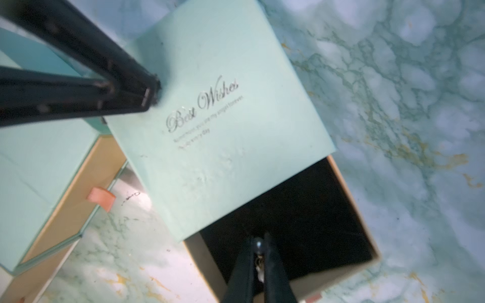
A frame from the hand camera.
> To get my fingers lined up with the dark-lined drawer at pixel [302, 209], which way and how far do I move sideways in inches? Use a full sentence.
With respect to the gripper tips, the lateral displacement of the dark-lined drawer at pixel [302, 209] is 1.0 in to the right.
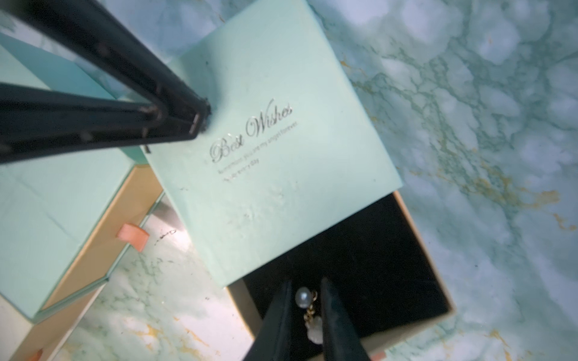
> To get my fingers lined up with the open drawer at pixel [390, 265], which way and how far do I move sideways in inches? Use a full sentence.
With respect to the gripper tips, the lateral displacement of the open drawer at pixel [390, 265] is 1.6 in to the right.
